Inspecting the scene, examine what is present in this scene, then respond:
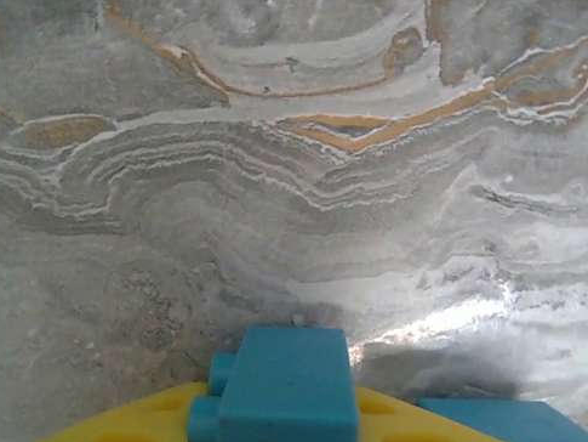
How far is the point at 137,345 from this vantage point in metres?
0.09

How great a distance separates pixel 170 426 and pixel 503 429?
65 millimetres

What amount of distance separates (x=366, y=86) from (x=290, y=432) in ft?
0.21

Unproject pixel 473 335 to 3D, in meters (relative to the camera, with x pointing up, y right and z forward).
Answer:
(-0.025, 0.040, 0.107)

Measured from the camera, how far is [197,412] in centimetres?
7.2

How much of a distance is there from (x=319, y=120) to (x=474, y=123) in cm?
3.3

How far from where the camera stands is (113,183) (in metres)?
0.09

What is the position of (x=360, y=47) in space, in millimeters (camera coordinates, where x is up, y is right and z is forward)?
(33, 13, 92)

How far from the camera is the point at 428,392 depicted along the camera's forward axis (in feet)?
0.35

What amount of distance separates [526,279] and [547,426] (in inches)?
1.19

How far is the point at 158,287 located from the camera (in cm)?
8.9

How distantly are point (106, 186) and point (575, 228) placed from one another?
100mm

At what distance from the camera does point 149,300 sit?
89 millimetres

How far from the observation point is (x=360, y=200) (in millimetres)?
96

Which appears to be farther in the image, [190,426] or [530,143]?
[530,143]

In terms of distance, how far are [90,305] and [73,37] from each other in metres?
0.05

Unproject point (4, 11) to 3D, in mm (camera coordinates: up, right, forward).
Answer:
(35, -49, 77)

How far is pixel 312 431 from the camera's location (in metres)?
0.06

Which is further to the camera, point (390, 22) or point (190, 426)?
point (390, 22)

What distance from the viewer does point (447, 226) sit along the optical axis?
3.99 inches

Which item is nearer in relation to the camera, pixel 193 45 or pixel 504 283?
pixel 193 45
